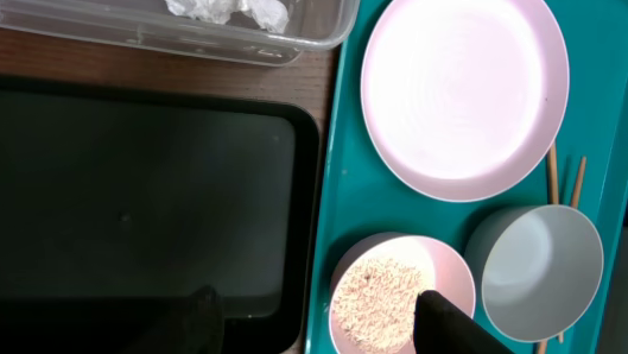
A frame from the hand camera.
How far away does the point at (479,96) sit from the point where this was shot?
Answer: About 12.8 inches.
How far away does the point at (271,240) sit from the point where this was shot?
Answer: About 12.3 inches.
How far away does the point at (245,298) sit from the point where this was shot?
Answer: About 12.5 inches.
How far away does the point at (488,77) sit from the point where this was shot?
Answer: About 12.8 inches.
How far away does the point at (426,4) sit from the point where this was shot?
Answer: About 11.8 inches.
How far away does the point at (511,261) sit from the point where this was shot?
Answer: About 14.0 inches.
